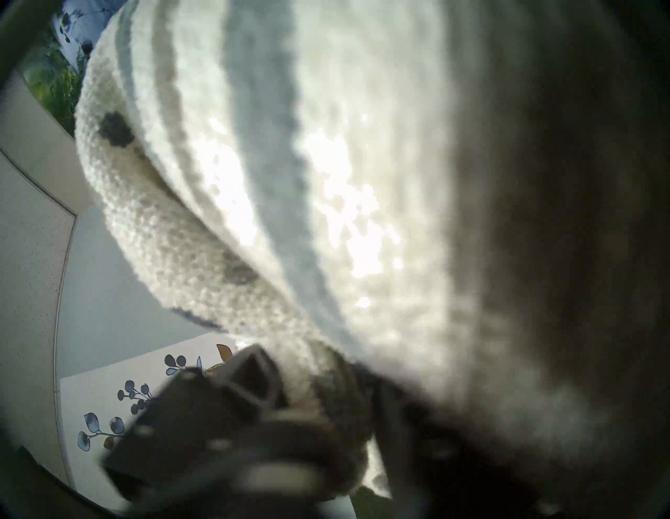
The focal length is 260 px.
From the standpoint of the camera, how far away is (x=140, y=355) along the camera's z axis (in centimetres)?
90.9

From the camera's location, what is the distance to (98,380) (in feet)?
2.871

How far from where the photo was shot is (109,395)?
2.754 feet

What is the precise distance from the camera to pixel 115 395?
2.747 feet

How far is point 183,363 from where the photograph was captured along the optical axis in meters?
0.867

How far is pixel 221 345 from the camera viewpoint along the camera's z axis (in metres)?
0.878

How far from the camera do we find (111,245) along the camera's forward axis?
1.259 m
